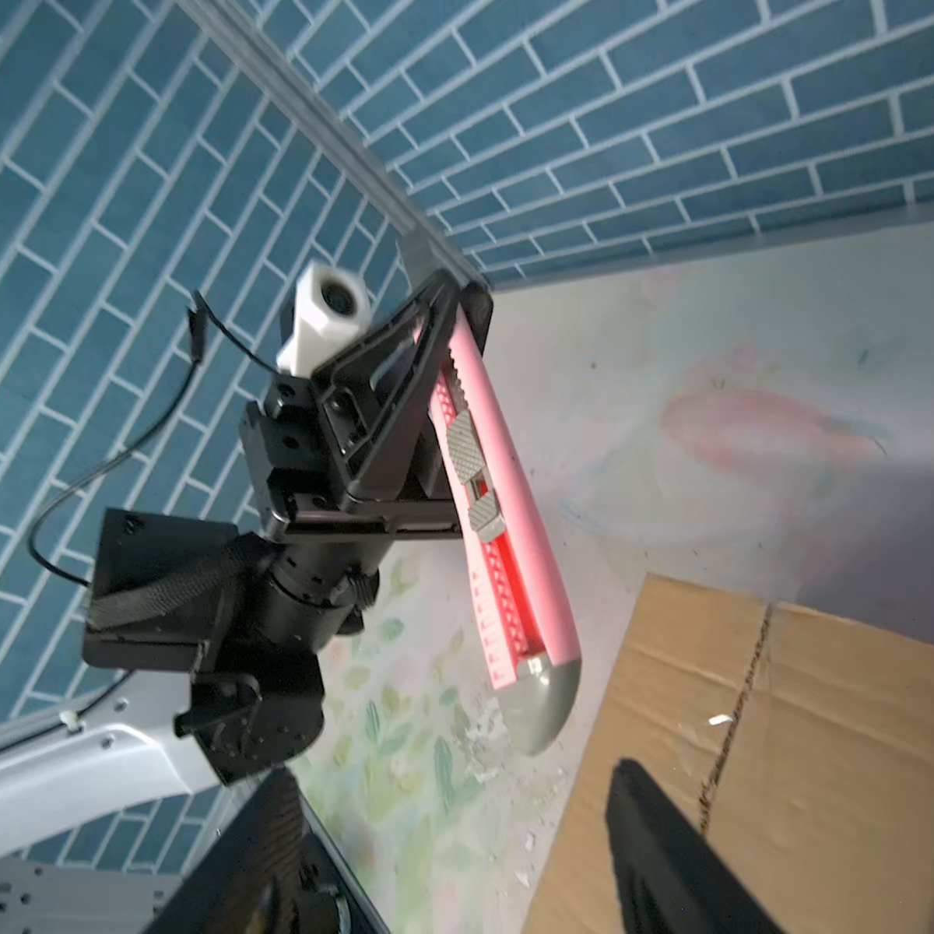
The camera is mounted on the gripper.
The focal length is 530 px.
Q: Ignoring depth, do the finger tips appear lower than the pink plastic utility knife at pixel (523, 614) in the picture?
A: yes
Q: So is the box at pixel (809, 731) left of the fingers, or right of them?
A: right
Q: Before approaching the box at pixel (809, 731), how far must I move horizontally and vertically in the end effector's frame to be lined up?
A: 14.5 cm to the right and 8.5 cm down
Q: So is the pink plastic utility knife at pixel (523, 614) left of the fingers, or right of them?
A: right
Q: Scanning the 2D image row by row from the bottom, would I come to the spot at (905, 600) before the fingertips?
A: no
